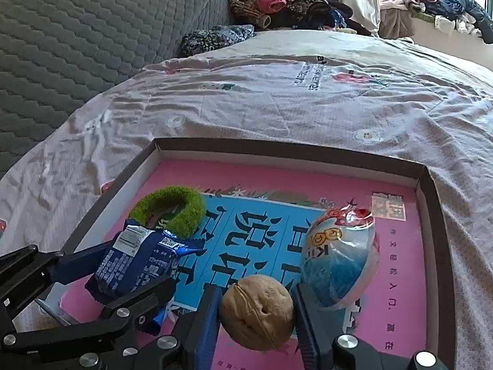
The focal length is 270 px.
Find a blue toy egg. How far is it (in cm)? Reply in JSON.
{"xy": [341, 255], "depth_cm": 13.9}
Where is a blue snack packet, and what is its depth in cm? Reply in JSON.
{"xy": [142, 253], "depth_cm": 16.3}
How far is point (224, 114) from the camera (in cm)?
36.1
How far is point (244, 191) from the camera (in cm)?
25.4
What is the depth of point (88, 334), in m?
0.093
